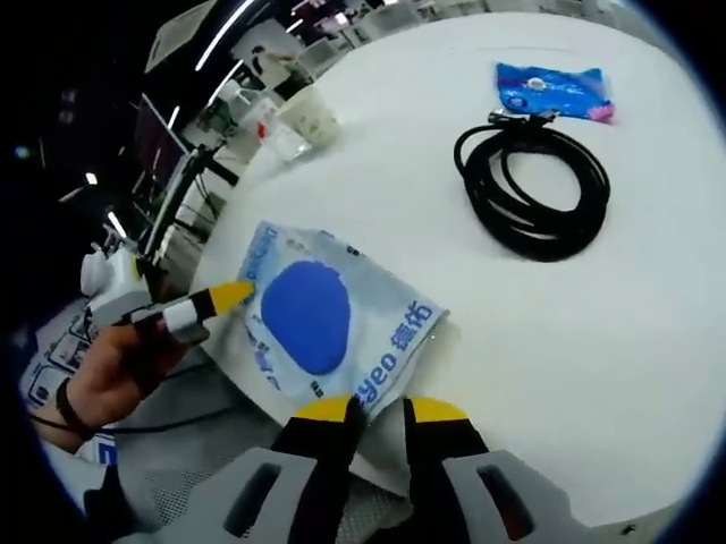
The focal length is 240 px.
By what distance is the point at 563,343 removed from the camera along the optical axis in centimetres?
9.4

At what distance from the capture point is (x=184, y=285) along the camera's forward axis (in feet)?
3.797

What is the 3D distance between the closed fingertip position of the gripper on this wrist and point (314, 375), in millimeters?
58

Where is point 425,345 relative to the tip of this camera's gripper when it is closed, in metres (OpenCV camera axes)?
(0.019, -0.020, 0.008)

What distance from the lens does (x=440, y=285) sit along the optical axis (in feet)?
0.472

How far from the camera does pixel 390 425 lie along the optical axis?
0.416 ft

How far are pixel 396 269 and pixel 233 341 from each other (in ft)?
0.718

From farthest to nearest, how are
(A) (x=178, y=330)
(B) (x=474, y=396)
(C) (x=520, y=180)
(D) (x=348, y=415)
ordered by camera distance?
(A) (x=178, y=330) → (C) (x=520, y=180) → (B) (x=474, y=396) → (D) (x=348, y=415)

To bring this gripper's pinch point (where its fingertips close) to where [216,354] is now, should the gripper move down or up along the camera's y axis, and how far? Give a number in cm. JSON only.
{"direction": "down", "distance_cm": 4.0}

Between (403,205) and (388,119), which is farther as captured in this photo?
(388,119)

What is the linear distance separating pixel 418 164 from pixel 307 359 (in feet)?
0.593

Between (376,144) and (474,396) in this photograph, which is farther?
(376,144)

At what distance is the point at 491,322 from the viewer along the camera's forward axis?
0.394 ft

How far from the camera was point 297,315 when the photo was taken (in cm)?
17.5

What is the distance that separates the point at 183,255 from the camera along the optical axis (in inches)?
44.36

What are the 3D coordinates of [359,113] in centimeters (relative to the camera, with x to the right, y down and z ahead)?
(-2.2, -25.2, 29.2)

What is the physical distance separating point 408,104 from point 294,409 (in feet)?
1.147

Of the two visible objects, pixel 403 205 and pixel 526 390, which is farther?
pixel 403 205

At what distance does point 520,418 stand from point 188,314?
25.6 cm

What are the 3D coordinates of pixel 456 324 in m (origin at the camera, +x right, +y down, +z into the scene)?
(0.047, 0.023, 0.130)

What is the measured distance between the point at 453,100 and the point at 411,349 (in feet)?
0.866

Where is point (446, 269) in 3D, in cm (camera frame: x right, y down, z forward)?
(4.5, -0.9, 14.5)

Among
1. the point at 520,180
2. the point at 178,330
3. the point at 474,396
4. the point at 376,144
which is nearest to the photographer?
the point at 474,396

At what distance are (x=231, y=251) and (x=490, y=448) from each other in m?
0.402

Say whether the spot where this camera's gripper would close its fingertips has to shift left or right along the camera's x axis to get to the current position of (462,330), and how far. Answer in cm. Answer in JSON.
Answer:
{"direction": "right", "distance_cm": 3.8}

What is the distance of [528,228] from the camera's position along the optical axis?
0.386 ft

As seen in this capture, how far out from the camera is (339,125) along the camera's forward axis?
305mm
